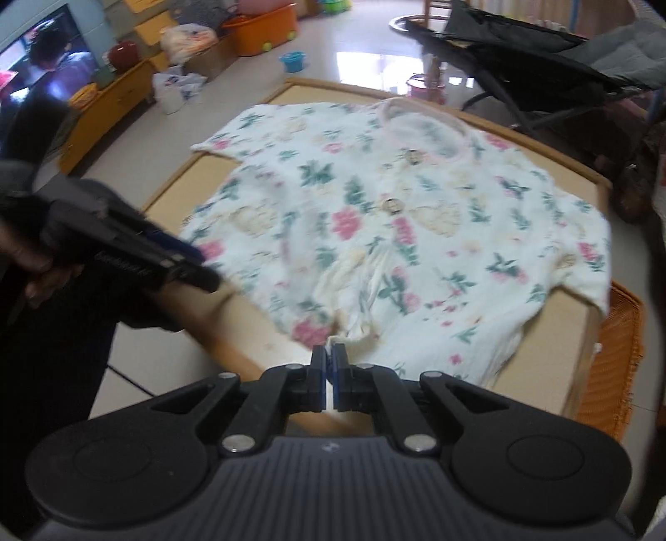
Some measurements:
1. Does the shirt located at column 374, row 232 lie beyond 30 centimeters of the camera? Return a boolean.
false
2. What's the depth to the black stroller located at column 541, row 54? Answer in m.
about 0.411 meters
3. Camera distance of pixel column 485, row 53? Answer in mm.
about 485 millimeters
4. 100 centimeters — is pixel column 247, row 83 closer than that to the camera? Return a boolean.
false
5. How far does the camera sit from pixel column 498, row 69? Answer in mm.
about 509 millimeters
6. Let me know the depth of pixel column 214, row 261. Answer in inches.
about 10.4 inches
